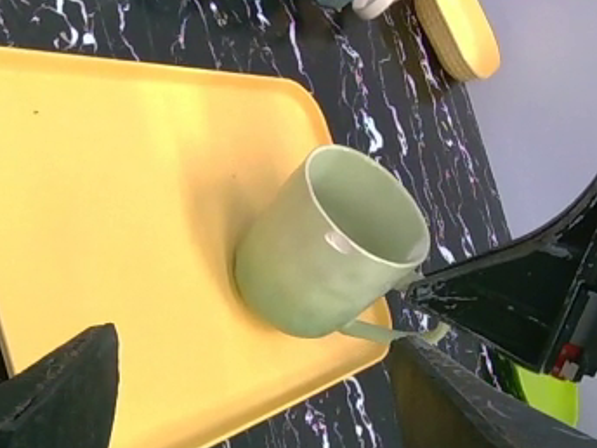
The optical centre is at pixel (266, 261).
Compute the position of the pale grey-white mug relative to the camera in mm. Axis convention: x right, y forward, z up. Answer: (38, 356, 10)
